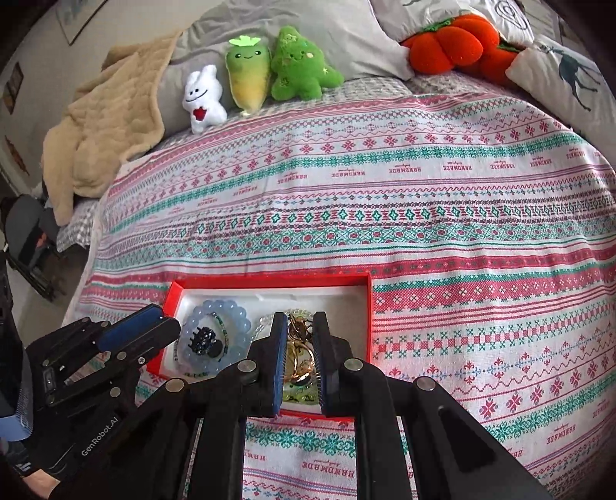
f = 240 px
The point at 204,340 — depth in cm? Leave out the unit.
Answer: 16.5
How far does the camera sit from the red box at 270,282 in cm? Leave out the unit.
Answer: 17.5
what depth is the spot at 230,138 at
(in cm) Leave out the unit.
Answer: 36.3
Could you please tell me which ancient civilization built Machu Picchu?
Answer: The Inca
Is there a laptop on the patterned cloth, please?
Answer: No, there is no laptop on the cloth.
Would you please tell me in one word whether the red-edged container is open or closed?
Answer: Open
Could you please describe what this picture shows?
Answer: A robot gripper reaches over a red-edged box of jewelry-like items on a patterned cloth, with plush toys and pillows in the background.
